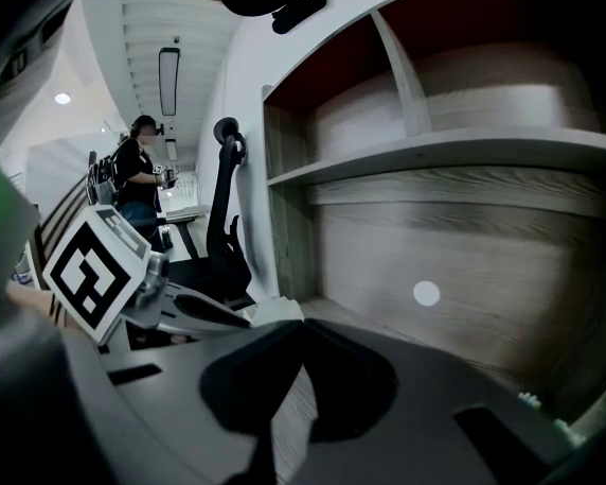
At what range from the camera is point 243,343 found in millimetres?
68

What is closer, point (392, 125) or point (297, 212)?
point (392, 125)

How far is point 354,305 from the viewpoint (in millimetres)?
391

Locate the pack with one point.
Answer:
[274,312]

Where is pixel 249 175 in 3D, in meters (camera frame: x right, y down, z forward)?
(-0.279, -0.350, 0.777)

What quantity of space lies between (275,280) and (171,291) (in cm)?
28.4

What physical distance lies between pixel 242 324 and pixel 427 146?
0.888ft

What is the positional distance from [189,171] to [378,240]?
5.97m

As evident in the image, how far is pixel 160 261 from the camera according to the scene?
126 mm

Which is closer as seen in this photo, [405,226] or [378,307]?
[405,226]

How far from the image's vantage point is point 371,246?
323 mm

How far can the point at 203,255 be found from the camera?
1012 mm

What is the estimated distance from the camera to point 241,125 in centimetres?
78.1

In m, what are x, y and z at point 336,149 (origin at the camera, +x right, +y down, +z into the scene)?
(0.079, -0.219, 0.342)

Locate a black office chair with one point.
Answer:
(220, 219)

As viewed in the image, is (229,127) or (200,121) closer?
(229,127)

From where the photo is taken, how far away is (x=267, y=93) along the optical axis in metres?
0.29

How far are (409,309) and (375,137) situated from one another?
34.4 centimetres

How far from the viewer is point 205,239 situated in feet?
3.46

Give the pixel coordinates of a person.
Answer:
(143, 177)
